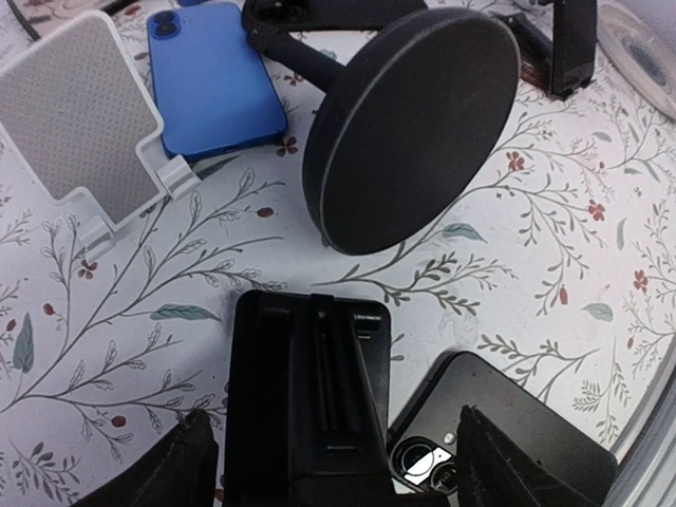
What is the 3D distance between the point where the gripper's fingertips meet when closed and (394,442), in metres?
0.07

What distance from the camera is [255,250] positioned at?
0.17 metres

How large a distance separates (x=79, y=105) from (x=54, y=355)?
125mm

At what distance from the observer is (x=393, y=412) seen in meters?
0.15

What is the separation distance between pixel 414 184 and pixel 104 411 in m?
0.18

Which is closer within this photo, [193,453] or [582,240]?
[193,453]

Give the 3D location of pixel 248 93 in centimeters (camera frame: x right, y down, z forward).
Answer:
(-5.0, -9.0, 19.3)

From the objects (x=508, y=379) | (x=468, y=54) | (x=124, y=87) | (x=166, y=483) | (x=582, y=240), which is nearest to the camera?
(x=166, y=483)

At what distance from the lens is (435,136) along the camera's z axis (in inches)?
4.98

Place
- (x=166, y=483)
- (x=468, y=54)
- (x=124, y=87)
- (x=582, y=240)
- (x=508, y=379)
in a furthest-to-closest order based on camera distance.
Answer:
(x=582, y=240)
(x=508, y=379)
(x=124, y=87)
(x=468, y=54)
(x=166, y=483)

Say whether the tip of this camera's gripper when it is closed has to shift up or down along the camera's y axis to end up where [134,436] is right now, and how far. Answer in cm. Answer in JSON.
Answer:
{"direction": "down", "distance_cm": 3.7}

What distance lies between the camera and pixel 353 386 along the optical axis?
0.11 metres

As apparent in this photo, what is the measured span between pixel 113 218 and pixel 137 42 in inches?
6.37

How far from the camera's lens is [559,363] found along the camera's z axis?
0.557ft

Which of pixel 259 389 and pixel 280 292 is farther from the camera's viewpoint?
pixel 280 292

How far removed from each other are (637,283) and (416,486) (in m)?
0.21

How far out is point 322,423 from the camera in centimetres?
9.2

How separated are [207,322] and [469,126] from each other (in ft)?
0.48

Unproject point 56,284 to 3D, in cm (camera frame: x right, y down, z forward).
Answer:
(-15.0, 2.0, 15.5)

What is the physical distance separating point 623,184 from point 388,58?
0.840ft

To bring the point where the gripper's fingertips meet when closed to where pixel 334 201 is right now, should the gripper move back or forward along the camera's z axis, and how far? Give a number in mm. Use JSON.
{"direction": "forward", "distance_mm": 23}

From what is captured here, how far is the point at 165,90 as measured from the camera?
0.18m

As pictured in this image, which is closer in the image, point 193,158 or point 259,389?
point 259,389

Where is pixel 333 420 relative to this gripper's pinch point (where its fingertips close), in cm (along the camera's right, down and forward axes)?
(-0.1, -0.2, 0.2)

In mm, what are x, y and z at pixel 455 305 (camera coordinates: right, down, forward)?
(62, 29, 175)

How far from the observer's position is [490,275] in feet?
0.60

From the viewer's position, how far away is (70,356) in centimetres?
14.4
